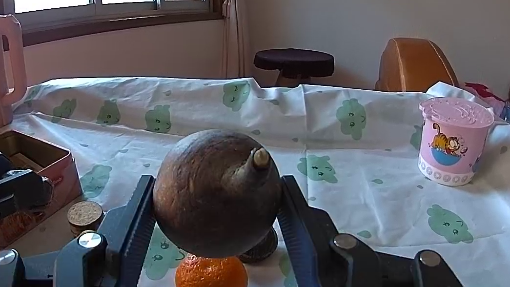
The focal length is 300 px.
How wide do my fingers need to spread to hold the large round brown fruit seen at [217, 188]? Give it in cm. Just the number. 4.3
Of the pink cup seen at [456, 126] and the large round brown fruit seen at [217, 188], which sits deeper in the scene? pink cup
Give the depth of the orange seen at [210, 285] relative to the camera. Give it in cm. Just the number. 15.6
